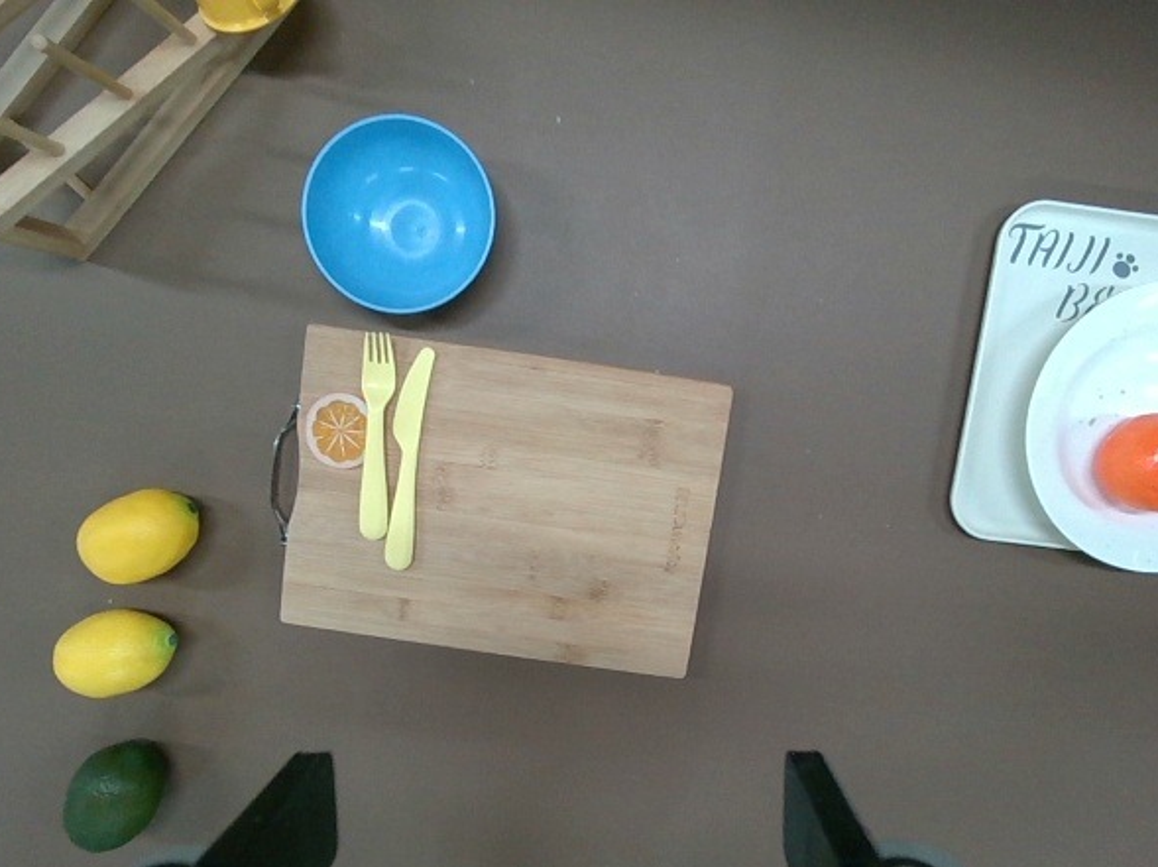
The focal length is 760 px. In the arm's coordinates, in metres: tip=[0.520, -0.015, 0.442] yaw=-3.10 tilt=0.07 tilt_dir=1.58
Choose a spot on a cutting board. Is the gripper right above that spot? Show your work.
Cutting board: pixel (567, 492)
Spot straight below the gripper: (598, 470)
Offset right in the picture ~ -0.025 m
Offset up in the picture ~ -0.017 m
Picture right, in the arm's axes = (cos(yaw), sin(yaw)) = (cos(-3.10), sin(-3.10)) = (-0.999, -0.042)
Picture up, in the arm's axes = (-sin(yaw), cos(yaw)) = (0.042, -0.999)
Move = offset right * picture right + offset up * picture up = -0.025 * (-0.999, -0.042) + (-0.017) * (0.042, -0.999) = (0.024, 0.018) m
New position = tip + move = (0.520, -0.015) + (0.024, 0.018) = (0.544, 0.003) m
Distance to move = sqrt(0.024**2 + 0.018**2) = 0.030 m
Lined up (within 0.02 m)? 0.030 >= 0.02, so no
